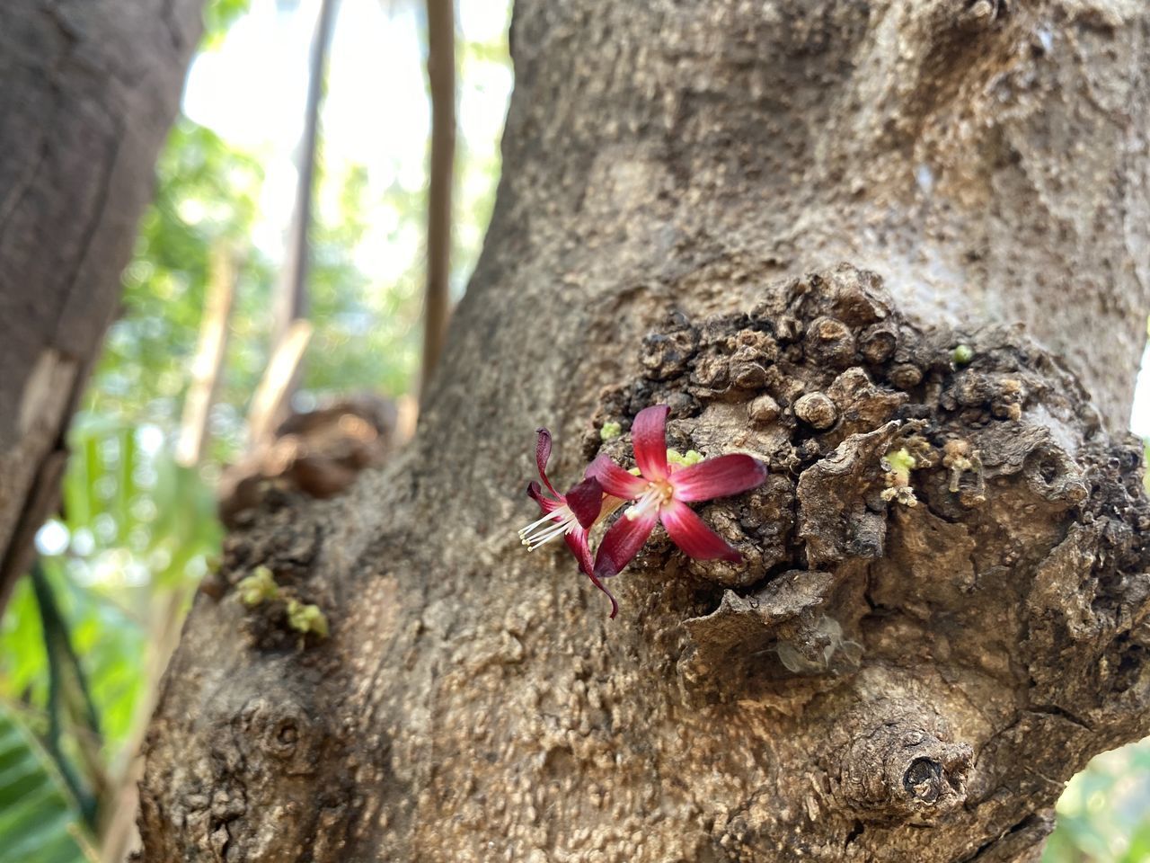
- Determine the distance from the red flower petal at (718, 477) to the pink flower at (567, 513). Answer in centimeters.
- 3.1 cm
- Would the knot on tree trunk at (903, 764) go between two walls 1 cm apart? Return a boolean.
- False
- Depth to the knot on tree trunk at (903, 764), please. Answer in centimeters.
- 18.5 cm
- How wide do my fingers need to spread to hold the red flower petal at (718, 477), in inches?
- 0.2 in
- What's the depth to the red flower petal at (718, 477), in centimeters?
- 17.5 cm
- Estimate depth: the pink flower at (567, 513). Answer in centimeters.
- 19.5 cm
